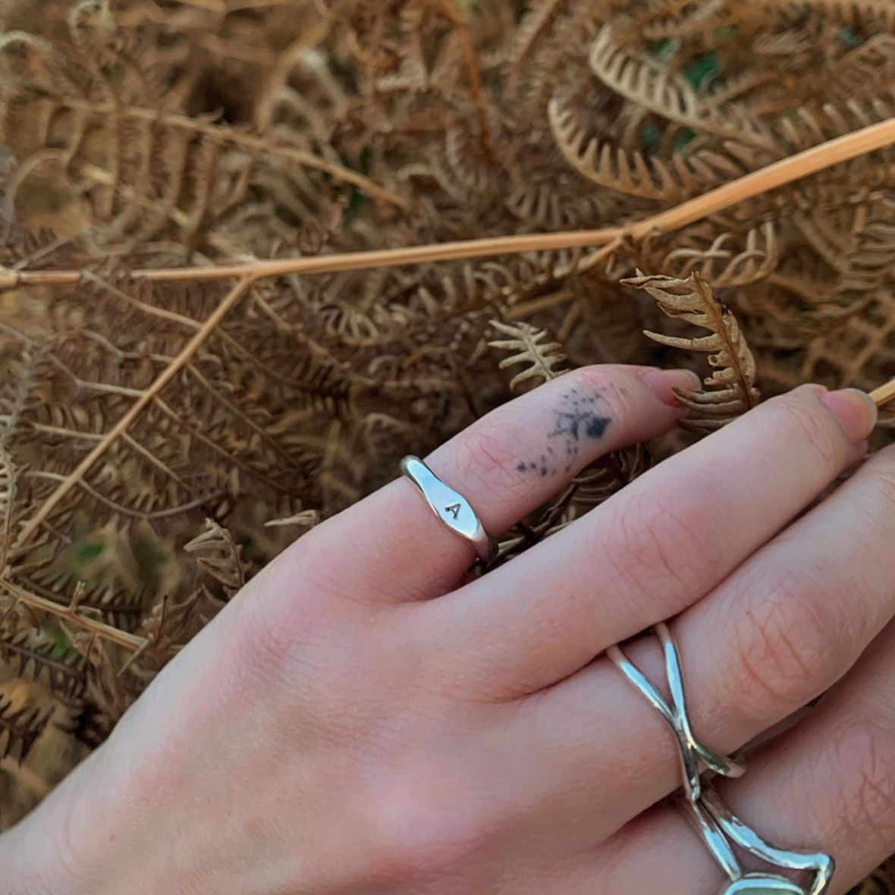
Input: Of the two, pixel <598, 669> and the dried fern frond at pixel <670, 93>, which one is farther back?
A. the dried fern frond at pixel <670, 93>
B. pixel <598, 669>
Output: A. the dried fern frond at pixel <670, 93>
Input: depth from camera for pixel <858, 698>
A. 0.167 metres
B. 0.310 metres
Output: A. 0.167 metres
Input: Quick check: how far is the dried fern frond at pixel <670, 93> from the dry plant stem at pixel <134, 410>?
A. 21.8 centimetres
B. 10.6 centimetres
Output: B. 10.6 centimetres
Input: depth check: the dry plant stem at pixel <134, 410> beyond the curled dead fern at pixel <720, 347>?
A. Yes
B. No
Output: A. Yes
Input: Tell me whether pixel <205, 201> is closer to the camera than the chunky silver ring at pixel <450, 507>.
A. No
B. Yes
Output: A. No
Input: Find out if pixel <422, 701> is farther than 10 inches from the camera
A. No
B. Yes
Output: A. No
